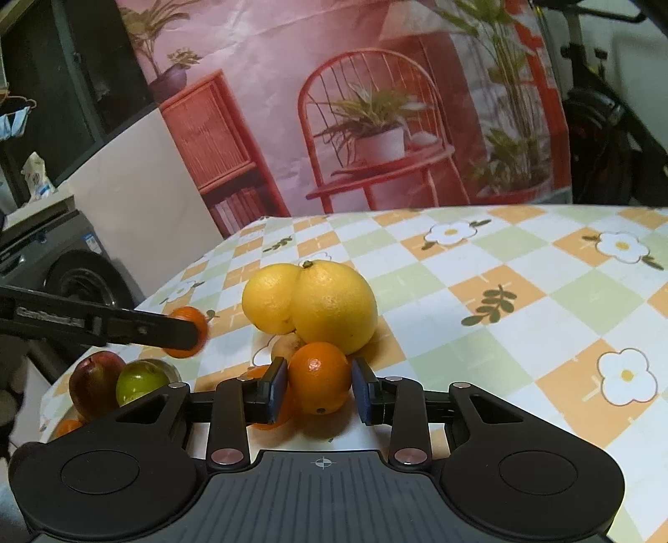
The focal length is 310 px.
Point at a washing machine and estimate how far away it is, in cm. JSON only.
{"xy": [59, 255], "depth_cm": 83.9}
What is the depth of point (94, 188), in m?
1.005
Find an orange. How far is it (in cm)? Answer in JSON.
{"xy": [318, 370], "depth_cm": 13.3}
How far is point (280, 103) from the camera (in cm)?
69.5
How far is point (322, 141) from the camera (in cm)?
75.5
